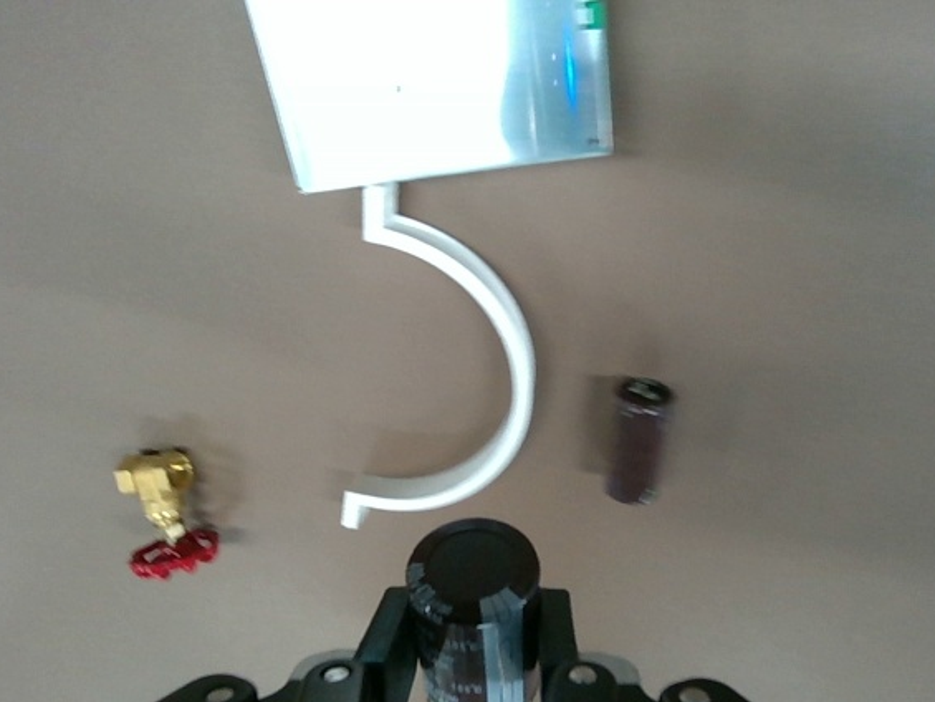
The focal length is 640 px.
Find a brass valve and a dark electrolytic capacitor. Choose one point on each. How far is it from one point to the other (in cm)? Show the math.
Brass valve: pixel (158, 476), depth ≈ 37.6 cm
Dark electrolytic capacitor: pixel (474, 567), depth ≈ 14.2 cm
Offset across the image ≈ 20.1 cm
Depth offset = 37.6 - 14.2 = 23.4 cm
Straight-line distance = sqrt(offset across the image^2 + depth offset^2) = sqrt(20.1^2 + 23.4^2) = 30.8 cm
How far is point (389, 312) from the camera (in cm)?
33.4
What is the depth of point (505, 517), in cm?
39.2
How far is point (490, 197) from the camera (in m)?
0.301
